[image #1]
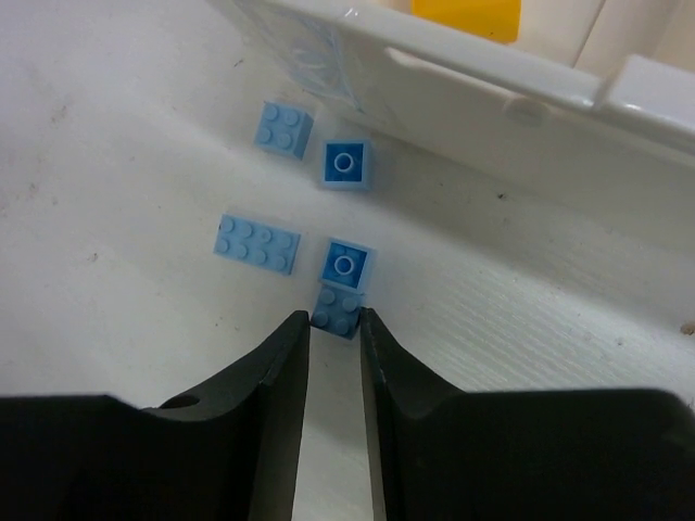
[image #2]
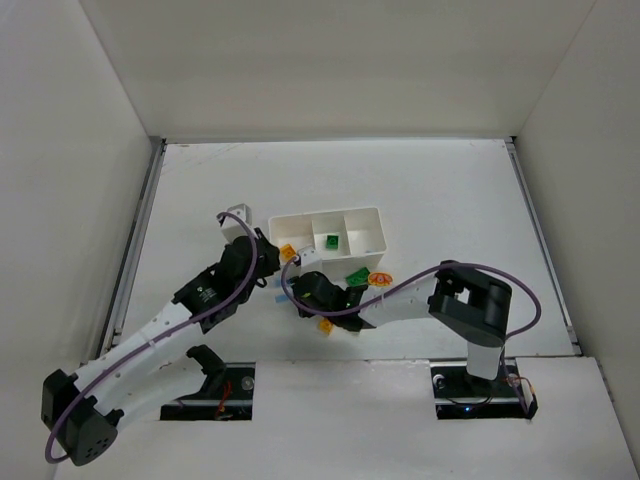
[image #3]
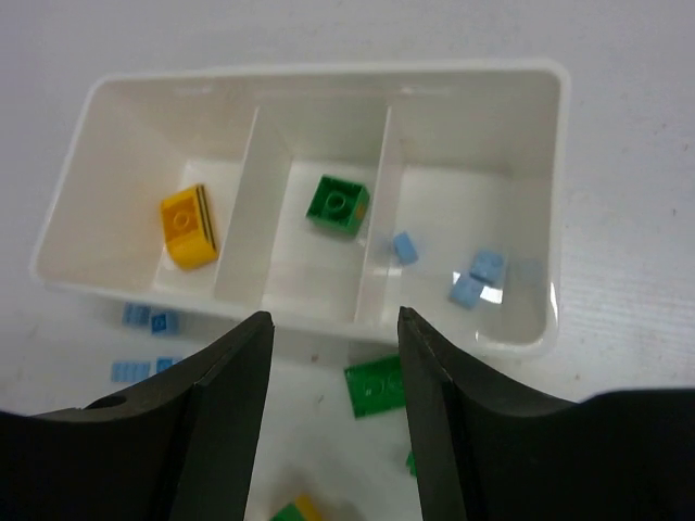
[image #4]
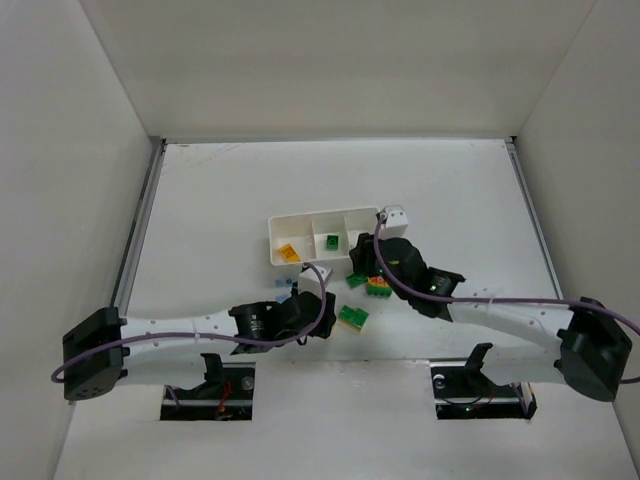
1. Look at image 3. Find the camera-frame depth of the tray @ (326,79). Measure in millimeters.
237 millimeters.
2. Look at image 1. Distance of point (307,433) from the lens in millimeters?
159 millimeters.
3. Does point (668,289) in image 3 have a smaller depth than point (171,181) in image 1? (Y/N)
N.
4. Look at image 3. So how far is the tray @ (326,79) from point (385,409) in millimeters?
194 millimeters.
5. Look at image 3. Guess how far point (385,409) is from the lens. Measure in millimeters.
257 millimeters.
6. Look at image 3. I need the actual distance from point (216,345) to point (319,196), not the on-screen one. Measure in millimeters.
194 millimeters.
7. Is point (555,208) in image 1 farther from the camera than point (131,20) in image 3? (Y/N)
N.
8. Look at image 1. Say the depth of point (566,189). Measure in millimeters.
116 millimeters.
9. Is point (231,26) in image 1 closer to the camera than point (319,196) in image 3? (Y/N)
Y.
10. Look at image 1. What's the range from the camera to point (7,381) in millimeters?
190 millimeters.
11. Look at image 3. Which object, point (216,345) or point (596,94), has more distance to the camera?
Point (596,94).
